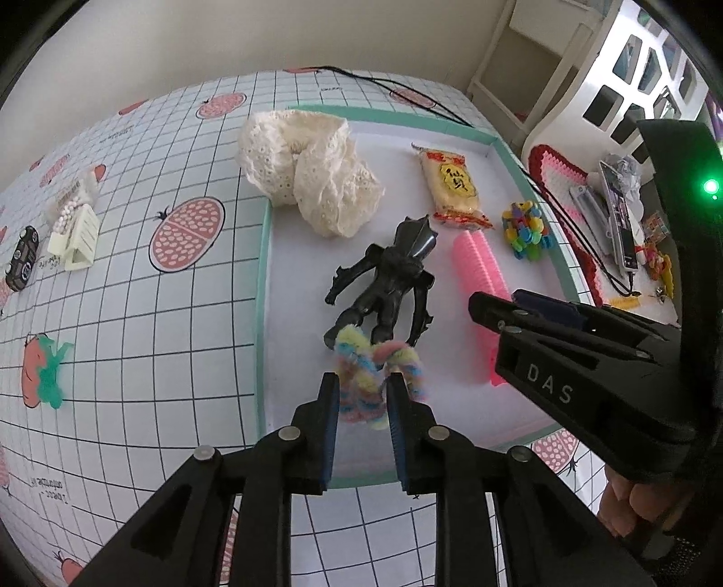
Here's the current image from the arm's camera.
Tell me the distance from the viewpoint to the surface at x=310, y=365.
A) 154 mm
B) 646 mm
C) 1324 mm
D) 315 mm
A
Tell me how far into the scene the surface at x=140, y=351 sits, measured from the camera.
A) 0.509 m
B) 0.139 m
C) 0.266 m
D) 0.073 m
B
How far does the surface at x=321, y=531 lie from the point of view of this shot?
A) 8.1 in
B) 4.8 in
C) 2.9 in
B
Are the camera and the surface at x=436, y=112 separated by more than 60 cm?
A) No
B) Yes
A
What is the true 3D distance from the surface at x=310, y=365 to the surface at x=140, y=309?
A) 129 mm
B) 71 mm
A
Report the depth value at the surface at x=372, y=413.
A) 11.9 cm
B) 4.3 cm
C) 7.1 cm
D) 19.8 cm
A
